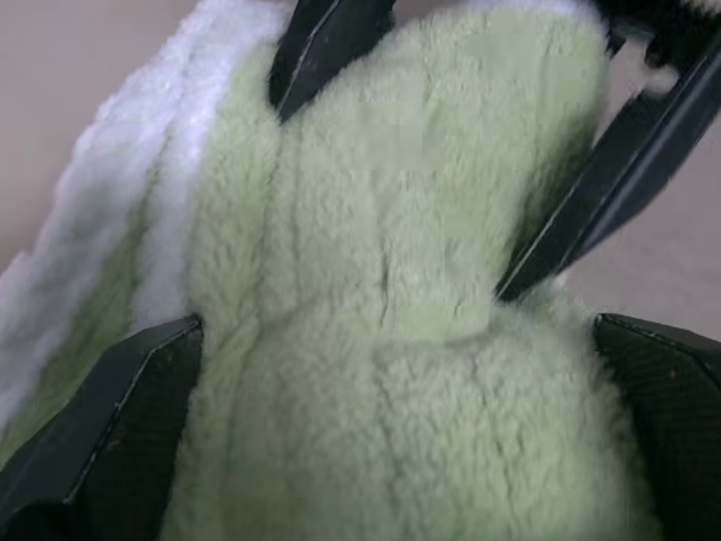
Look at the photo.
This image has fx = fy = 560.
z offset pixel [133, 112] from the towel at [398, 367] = 4.6 centimeters.
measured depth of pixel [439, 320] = 8.9 centimeters.
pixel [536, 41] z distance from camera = 11.9 centimeters.
